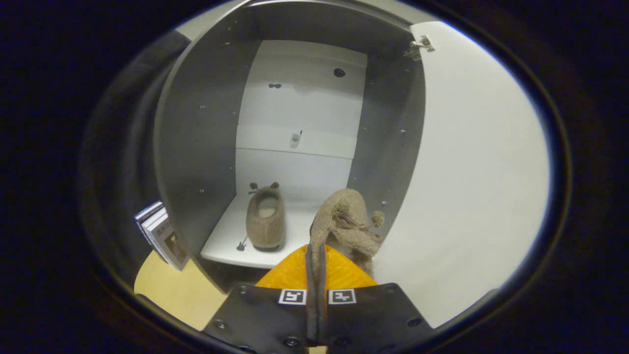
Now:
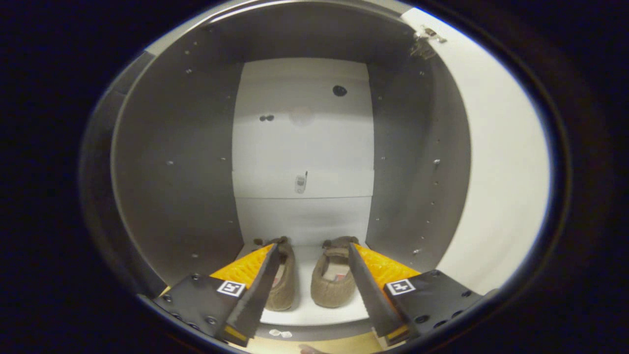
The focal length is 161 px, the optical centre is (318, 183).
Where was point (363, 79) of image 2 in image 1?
[362, 66]
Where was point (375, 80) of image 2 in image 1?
[372, 68]
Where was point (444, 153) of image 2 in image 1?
[409, 128]
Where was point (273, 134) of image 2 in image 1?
[279, 99]
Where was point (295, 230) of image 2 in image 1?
[285, 178]
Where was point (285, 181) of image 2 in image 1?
[282, 137]
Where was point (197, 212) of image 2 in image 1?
[211, 154]
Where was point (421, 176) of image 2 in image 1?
[391, 142]
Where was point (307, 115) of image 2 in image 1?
[309, 88]
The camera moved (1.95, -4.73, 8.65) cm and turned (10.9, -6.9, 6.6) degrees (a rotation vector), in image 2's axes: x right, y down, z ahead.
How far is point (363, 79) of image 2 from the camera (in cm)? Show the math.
In image 1: (362, 66)
Lens distortion: too large to triangulate
Estimated depth ~ 35.6 cm
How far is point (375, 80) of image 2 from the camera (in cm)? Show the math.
In image 1: (372, 68)
Lens distortion: too large to triangulate
Estimated depth ~ 32.0 cm
